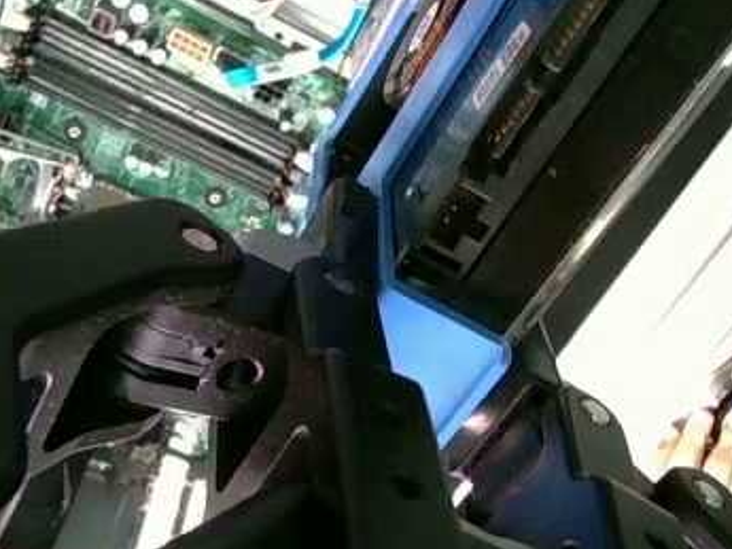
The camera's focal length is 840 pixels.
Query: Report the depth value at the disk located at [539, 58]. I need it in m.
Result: 0.127 metres
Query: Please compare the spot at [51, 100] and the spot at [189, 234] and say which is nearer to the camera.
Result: The spot at [189, 234]
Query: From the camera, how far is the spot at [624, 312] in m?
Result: 0.482 metres
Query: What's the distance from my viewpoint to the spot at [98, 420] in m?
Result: 0.103 metres
